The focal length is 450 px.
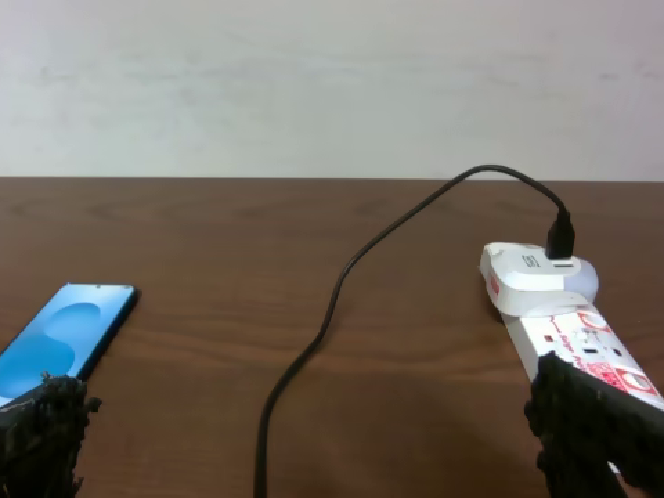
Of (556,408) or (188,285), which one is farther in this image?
(188,285)

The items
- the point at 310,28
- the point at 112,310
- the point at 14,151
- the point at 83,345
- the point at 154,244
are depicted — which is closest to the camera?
the point at 83,345

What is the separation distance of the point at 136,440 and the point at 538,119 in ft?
1.818

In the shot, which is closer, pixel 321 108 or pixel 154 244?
pixel 154 244

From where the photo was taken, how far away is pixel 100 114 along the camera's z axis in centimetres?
58.0

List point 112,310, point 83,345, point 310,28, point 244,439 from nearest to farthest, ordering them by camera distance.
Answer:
point 244,439
point 83,345
point 112,310
point 310,28

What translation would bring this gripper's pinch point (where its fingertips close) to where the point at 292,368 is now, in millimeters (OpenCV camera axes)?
(-21, 52, 228)

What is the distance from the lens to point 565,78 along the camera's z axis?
1.783 feet

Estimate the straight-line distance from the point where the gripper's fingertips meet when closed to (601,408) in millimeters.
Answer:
56

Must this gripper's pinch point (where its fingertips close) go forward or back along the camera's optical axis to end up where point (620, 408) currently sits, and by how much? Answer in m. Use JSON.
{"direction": "back", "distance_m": 0.021}

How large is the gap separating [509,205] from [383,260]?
201mm

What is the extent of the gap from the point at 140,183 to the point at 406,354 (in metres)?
0.454

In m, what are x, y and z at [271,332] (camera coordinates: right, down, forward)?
(-0.049, 0.066, 0.354)

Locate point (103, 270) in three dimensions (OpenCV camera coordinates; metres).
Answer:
(-0.227, 0.021, 0.426)

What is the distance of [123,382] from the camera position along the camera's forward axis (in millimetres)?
308

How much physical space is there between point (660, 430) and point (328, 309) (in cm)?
31.3

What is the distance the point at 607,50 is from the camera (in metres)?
0.528

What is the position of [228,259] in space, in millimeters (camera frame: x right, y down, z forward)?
(-104, 10, 445)

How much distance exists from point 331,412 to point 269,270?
173mm

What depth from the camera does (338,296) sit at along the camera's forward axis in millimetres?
397

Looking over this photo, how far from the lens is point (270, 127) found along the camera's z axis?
1.913 ft

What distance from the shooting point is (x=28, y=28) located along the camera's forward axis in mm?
526

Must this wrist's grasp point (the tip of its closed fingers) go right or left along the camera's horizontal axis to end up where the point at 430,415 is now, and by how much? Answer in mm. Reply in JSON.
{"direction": "right", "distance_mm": 71}

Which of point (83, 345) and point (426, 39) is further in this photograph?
point (426, 39)

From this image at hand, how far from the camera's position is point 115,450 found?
0.862 ft

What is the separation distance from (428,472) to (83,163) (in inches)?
23.72

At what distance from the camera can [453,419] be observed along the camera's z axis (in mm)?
289
